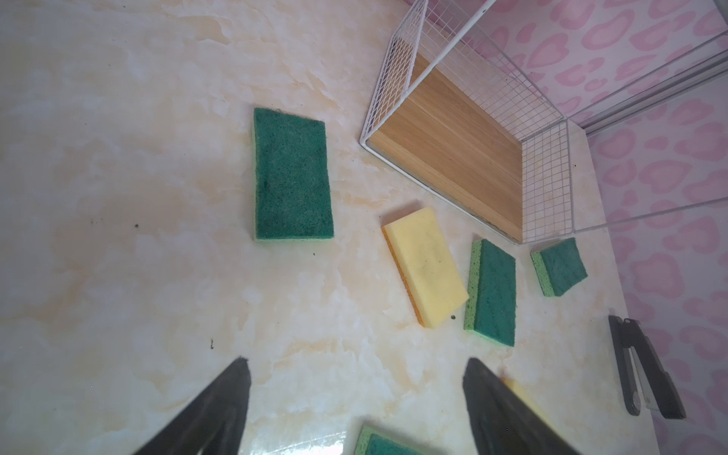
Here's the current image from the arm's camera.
Forward distance along the tool axis, fingertips to the yellow sponge at pixel (415, 239)?
Answer: 188 mm
What distance is the dark green sponge at pixel (491, 283) from the camera at?
Answer: 331 mm
left or right for the yellow sponge at pixel (415, 239)
Answer: right
How far left or right should I steer the arm to line up with the dark green sponge at pixel (491, 283)?
Answer: 182 mm right
